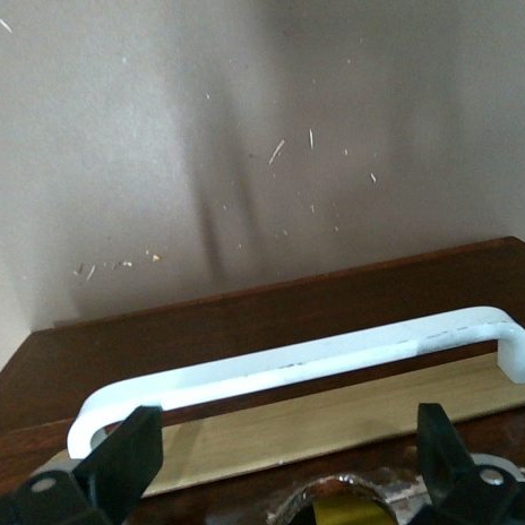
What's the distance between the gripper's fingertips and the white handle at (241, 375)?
around 25 mm
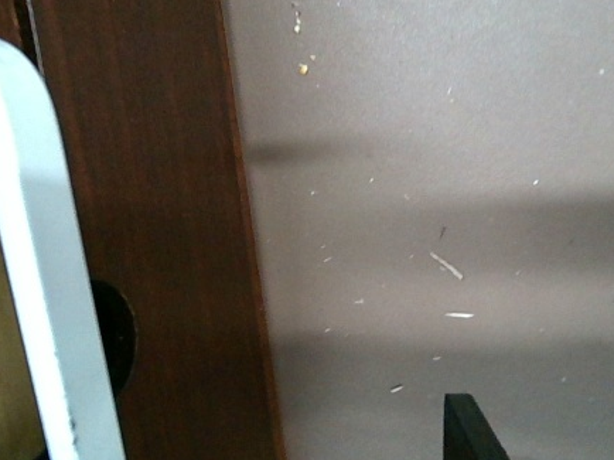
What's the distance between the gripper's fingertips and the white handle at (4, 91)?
around 116 mm
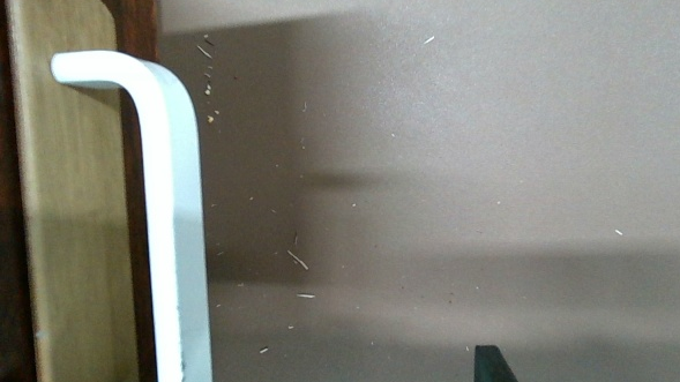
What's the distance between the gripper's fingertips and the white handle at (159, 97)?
around 111 mm
